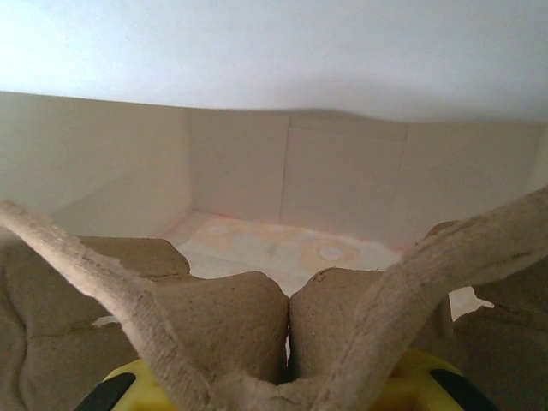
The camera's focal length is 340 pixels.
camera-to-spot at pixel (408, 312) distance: 2.3 in
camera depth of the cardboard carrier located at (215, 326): 2.7 in
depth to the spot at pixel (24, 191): 8.1 in
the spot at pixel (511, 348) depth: 3.7 in
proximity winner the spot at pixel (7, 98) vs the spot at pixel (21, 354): the spot at pixel (21, 354)
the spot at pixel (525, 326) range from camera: 3.6 in
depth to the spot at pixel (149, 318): 2.6 in
